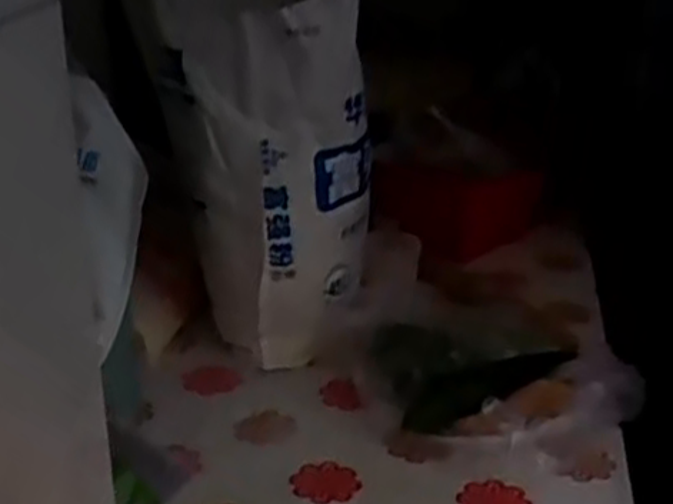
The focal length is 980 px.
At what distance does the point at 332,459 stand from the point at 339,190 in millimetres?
232

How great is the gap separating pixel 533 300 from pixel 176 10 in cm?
43.0

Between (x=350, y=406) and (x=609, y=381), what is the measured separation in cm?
22.1

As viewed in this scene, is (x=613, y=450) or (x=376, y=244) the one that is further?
(x=376, y=244)

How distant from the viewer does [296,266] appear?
0.89 metres

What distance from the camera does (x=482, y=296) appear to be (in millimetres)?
962

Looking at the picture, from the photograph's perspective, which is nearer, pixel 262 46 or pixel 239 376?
pixel 262 46

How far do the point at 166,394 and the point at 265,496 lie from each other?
0.576 feet

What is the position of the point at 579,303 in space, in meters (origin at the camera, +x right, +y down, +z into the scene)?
(0.229, 0.049, 0.939)

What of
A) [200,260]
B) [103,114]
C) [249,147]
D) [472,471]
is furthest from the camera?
[200,260]

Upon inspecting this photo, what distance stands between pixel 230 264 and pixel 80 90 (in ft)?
0.96

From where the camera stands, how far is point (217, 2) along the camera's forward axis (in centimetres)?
82.7

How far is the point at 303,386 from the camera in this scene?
904 mm

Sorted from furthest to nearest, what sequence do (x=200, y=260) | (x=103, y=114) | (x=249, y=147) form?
(x=200, y=260), (x=249, y=147), (x=103, y=114)

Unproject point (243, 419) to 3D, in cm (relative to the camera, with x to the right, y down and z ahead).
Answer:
(-8.2, 14.8, 86.0)

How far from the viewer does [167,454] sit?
785 millimetres

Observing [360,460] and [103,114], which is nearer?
[103,114]

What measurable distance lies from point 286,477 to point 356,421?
89mm

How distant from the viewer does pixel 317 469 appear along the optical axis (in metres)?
0.79

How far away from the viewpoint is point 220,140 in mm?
874

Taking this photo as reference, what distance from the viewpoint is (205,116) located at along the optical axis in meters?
0.88

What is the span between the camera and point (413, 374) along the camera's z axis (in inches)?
32.47

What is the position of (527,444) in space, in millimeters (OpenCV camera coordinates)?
(149, 150, 766)
